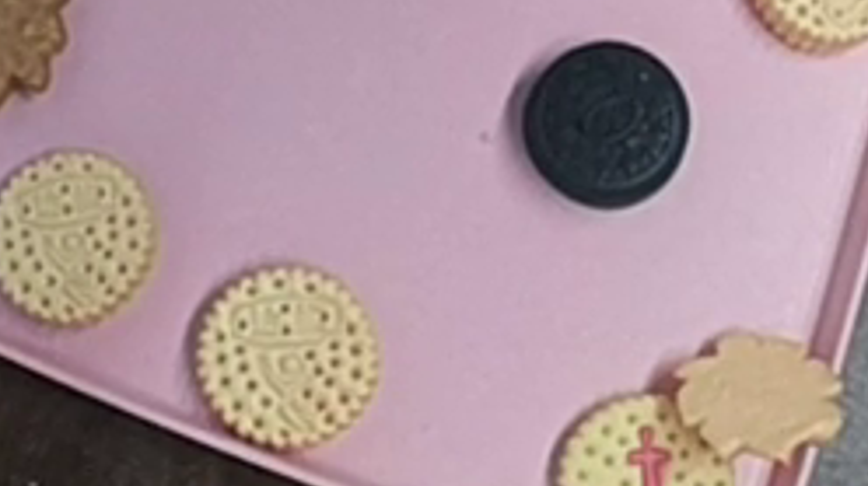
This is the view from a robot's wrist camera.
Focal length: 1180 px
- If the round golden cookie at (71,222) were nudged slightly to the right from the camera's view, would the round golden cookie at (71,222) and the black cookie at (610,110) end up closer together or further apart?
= closer together
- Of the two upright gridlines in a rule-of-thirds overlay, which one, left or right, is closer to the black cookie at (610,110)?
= right
